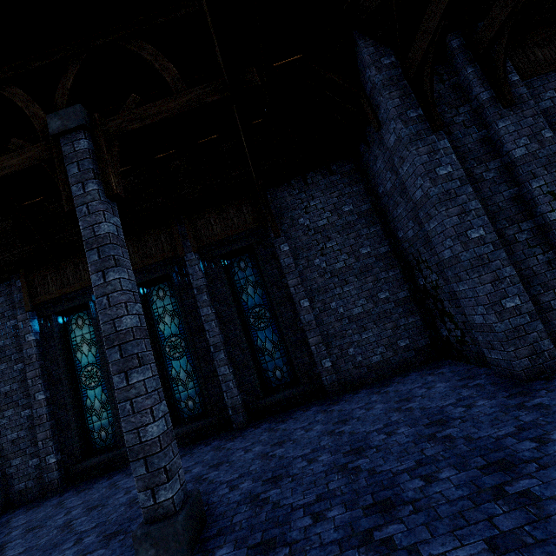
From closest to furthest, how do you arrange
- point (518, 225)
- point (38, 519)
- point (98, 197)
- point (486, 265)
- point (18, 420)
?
point (98, 197), point (486, 265), point (518, 225), point (38, 519), point (18, 420)

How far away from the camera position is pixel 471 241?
562 cm

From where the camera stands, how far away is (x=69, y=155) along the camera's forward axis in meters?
4.83

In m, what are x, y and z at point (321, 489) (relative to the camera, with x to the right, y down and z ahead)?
(0.65, 3.12, 4.10)

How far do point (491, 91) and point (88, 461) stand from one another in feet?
47.9

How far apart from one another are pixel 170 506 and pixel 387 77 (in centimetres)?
905

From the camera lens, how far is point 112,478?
8.01 metres

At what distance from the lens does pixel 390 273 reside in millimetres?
8891

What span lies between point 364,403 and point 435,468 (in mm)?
3314

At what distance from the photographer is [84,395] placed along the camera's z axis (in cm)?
932

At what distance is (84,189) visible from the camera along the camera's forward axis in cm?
471

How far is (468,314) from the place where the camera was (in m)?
6.06

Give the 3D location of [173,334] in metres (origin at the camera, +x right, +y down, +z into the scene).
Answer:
(-3.56, 1.94, 9.46)

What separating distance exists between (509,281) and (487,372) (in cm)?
218

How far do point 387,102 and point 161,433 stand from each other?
7843 mm

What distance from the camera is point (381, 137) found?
25.0 ft

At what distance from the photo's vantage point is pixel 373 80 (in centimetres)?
651

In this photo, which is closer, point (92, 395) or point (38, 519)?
point (38, 519)

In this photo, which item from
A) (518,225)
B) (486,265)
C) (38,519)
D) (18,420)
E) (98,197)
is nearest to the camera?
(98,197)

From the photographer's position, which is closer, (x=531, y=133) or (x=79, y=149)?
(x=79, y=149)

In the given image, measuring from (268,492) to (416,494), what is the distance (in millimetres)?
2324

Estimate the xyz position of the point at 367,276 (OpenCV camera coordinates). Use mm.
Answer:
(2886, -42, 8922)
